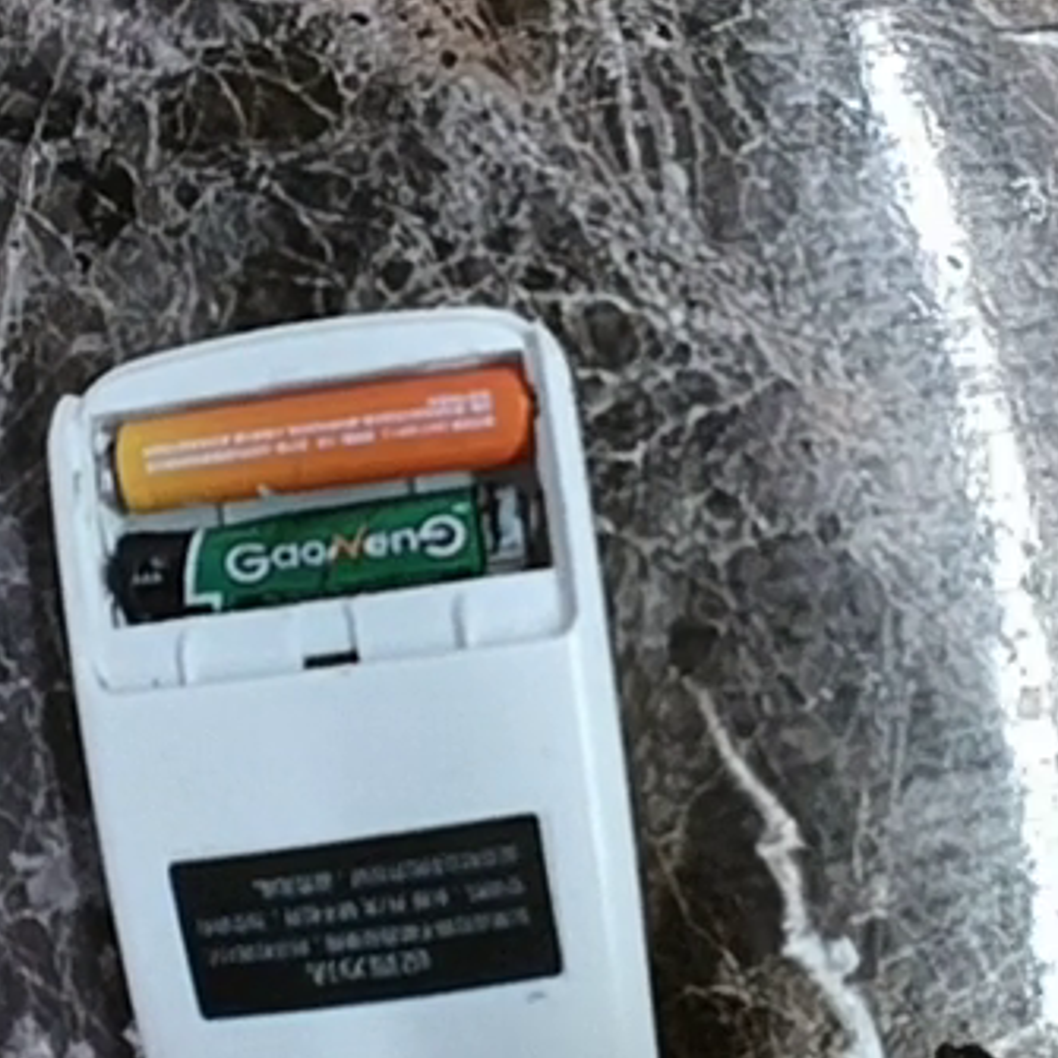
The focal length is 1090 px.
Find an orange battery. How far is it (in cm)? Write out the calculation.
Position in the image: (415, 424)
Endpoints: (114, 465), (531, 412)
Size in the image = √((531 - 114)² + (465 - 412)²) = 420 px
Physical size ≈ 4.3 cm
Distance = focal length · physical size / size in the image = 1090 · 4.3 / 420 = 11.2 cm
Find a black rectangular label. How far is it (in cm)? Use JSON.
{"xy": [415, 914], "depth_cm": 10.1}
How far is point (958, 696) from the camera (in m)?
0.119
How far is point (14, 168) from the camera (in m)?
0.122
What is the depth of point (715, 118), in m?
0.121
